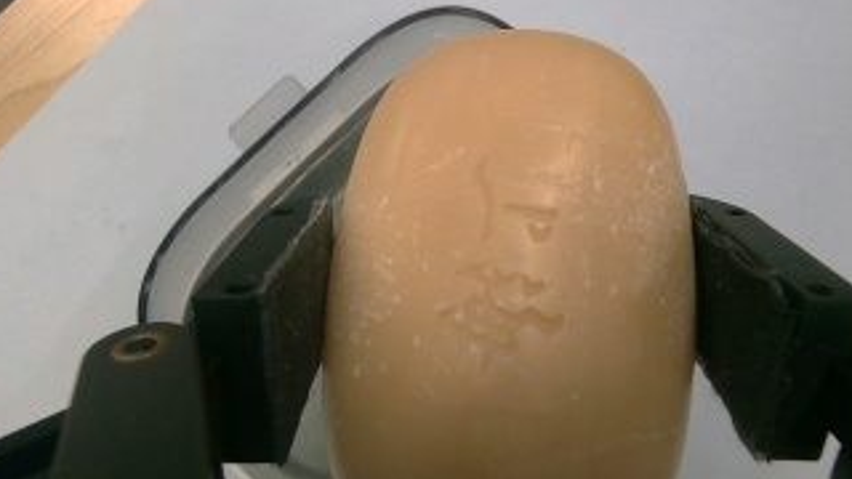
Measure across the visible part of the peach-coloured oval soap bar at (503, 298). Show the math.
True size ≈ 5.8 cm
Edge pixels: (328, 298), (693, 298)
Size in the image = 693 − 328 = 365 px
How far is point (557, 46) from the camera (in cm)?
9.8
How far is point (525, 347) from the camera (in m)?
0.078
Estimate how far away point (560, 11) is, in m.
0.211
